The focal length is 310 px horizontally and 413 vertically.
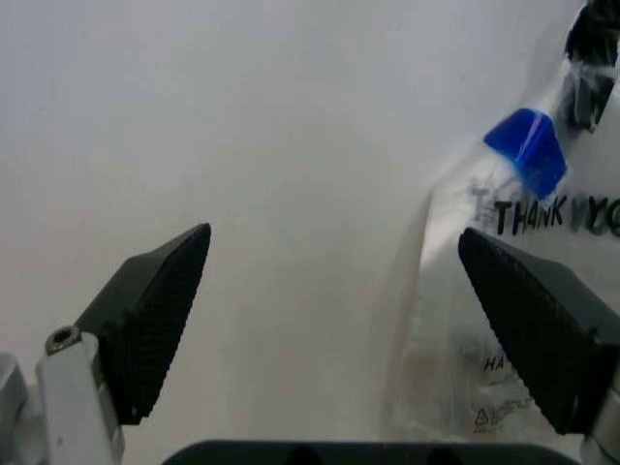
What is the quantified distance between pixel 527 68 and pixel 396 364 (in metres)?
0.326

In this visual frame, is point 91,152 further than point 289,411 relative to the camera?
No

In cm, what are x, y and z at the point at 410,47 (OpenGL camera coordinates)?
(11.9, 16.5, -36.9)

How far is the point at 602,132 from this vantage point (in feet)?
1.265

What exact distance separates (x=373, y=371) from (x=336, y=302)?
9.7cm

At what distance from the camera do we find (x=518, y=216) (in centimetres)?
36.6

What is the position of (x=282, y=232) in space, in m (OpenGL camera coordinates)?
(-0.033, 0.003, -0.402)

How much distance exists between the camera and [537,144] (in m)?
0.358

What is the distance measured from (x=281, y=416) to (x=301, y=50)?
1.206 feet

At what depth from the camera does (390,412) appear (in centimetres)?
45.1

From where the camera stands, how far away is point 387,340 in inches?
17.22

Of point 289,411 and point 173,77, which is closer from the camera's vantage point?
point 173,77

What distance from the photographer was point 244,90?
1.202 feet

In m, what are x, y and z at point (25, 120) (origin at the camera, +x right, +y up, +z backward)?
(-0.323, 0.099, -0.358)

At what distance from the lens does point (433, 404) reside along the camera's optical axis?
390 millimetres

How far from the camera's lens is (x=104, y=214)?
0.384 m

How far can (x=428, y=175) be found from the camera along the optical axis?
39.8cm

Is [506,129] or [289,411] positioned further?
[289,411]

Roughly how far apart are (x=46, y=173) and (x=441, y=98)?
477mm

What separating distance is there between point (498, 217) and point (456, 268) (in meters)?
0.063

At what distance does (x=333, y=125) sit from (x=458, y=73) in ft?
0.514
